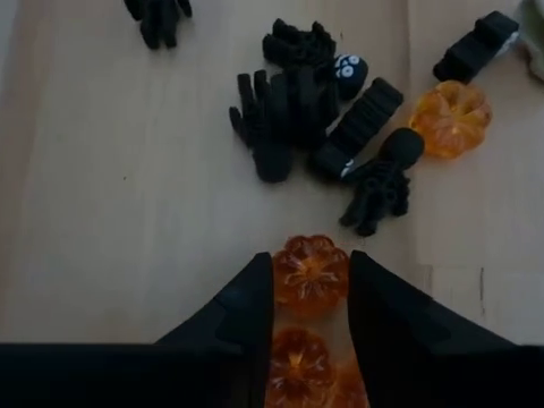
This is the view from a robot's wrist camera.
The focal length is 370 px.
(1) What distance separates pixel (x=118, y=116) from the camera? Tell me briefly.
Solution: Maybe 120 mm.
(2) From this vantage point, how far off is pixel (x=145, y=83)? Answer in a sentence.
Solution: It's roughly 123 mm from the lens.
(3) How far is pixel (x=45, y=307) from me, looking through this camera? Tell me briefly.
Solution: 107 mm or so.
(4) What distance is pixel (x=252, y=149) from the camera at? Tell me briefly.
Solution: Approximately 117 mm.
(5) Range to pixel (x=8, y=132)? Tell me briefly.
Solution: Close to 117 mm.
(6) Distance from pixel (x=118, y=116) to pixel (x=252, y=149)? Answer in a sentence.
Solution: It comes to 46 mm.
